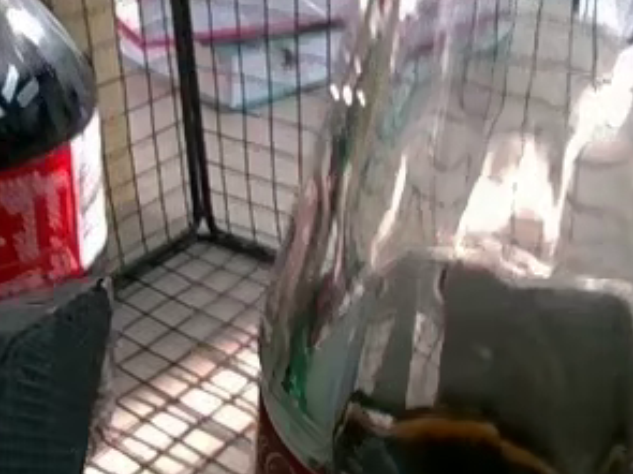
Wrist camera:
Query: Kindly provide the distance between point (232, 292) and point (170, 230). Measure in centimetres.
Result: Best guess: 4.9 cm.
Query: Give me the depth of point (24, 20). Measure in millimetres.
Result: Roughly 168 mm from the viewpoint.
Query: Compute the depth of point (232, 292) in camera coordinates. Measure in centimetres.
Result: The camera is 33.1 cm from point (232, 292).
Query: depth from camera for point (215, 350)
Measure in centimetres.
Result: The depth is 30.2 cm.
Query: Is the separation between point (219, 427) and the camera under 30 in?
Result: yes
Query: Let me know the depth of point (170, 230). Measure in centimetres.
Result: Estimated at 36.1 cm.
